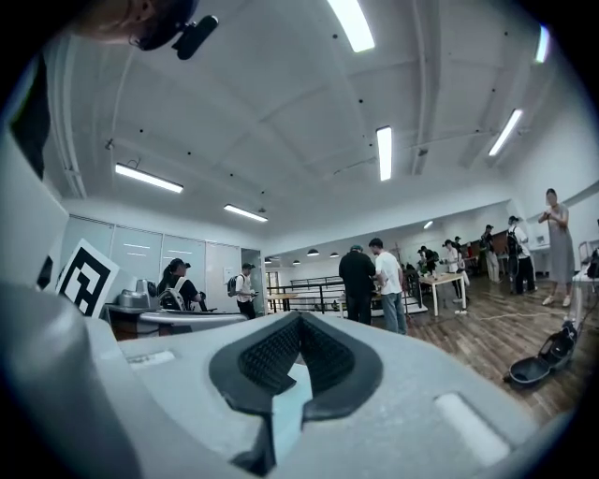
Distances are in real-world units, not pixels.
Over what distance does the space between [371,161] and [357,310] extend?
8.188 feet

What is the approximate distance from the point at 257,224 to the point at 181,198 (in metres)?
2.56

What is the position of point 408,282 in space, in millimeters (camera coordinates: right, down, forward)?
(3463, 1378, 3871)

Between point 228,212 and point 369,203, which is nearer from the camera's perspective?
point 369,203

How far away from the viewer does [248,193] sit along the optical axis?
11.623ft

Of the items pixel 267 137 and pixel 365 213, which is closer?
pixel 267 137

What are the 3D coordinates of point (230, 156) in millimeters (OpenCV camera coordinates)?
(-1431, -1673, 2440)

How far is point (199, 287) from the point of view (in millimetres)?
2859

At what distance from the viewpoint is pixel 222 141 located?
207.2cm

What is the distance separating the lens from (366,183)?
3596 millimetres

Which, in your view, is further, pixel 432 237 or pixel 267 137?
pixel 432 237

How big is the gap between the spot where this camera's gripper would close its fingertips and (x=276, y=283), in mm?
5995

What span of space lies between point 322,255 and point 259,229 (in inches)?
117.94

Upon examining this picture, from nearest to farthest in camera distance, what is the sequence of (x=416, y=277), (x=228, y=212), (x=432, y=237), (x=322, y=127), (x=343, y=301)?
(x=322, y=127), (x=343, y=301), (x=416, y=277), (x=228, y=212), (x=432, y=237)

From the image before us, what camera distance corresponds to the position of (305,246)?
4272mm

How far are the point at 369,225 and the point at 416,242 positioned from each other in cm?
444.5

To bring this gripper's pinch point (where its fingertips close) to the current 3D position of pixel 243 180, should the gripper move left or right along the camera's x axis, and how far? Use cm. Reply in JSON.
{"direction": "left", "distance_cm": 142.1}

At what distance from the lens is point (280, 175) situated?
127.26 inches

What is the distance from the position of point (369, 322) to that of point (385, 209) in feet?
8.92

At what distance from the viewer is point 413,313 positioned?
8.265ft

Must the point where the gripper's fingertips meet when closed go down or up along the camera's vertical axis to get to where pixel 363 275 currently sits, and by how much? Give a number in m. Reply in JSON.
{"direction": "down", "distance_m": 0.503}

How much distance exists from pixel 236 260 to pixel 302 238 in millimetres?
2100

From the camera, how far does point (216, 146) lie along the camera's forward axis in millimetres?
2127

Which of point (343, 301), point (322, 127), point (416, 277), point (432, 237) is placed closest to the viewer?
point (322, 127)

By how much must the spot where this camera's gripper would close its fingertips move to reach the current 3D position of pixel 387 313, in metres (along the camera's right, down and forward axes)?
(1.282, 1.048, 1.666)

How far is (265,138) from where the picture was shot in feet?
7.26

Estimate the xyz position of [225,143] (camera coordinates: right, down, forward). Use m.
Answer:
(-1.409, -1.768, 2.124)
